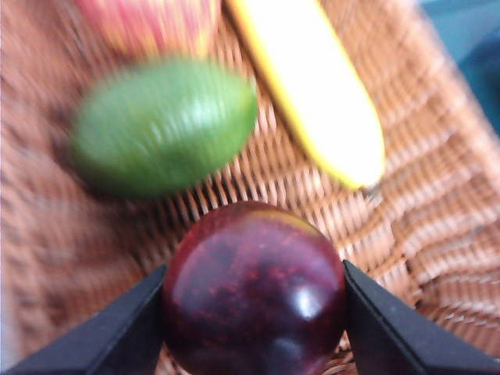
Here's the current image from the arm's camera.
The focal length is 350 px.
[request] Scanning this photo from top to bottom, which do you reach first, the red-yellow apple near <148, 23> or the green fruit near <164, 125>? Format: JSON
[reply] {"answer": "the red-yellow apple"}
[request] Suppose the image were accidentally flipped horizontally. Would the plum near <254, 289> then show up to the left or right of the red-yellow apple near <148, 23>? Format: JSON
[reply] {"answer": "left"}
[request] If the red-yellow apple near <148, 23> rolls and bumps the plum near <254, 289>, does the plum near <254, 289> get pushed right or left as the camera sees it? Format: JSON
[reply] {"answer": "right"}
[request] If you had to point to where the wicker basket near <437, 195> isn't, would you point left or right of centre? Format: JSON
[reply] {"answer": "left"}
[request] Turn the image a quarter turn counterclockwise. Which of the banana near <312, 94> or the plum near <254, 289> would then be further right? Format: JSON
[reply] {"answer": "the plum"}
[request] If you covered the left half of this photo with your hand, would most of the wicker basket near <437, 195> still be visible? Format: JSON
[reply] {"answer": "yes"}
